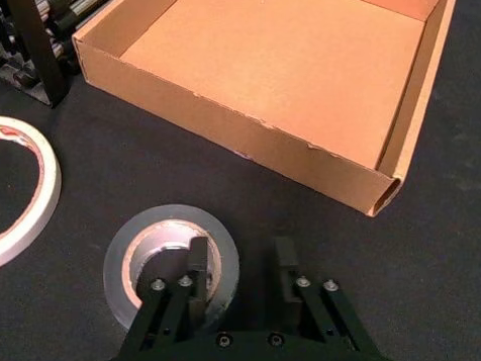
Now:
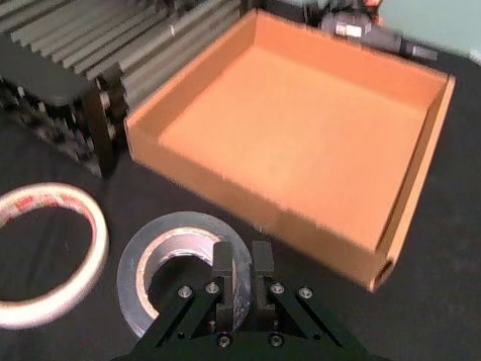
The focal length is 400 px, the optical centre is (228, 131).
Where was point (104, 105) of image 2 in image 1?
[41, 10]
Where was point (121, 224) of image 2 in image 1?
[75, 158]
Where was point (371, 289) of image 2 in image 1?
[371, 214]
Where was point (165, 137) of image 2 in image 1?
[125, 55]
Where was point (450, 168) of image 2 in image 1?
[452, 81]
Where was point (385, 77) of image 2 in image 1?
out of view
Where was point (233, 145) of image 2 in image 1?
[207, 63]
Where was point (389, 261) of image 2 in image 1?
[394, 181]
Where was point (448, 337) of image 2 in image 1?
[457, 262]
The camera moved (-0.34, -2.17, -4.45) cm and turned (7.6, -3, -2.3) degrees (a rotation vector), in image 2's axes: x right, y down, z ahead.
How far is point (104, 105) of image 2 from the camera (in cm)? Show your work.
Same point in image 1: (41, 10)
Lens distortion: small
With the camera's turn undone = (41, 10) rotated by (-7.6, 3, 2.3) degrees = (75, 61)
Parallax in y = 61 - 105 = -44 px
Pixels from centre = 61 - 131 = -70 px
Depth = (focal length * move down - pixels from centre * move ahead) / parallax = (400 * (-2.17) - (-70) * (-4.45)) / (-44) = (-868 - 311.5) / (-44) = -1179.5 / (-44) = 26.8 cm
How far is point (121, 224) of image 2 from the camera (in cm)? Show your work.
Same point in image 1: (75, 158)
Lens distortion: small
With the camera's turn undone = (75, 158) rotated by (-7.6, 3, 2.3) degrees = (94, 205)
Parallax in x = 94 - 121 = -27 px
Pixels from centre = 94 - 228 = -134 px
Depth = (focal length * move right - pixels from centre * move ahead) / parallax = (400 * (-0.34) - (-134) * (-4.45)) / (-27) = (-136 - 596.3) / (-27) = -732.3 / (-27) = 27.1 cm
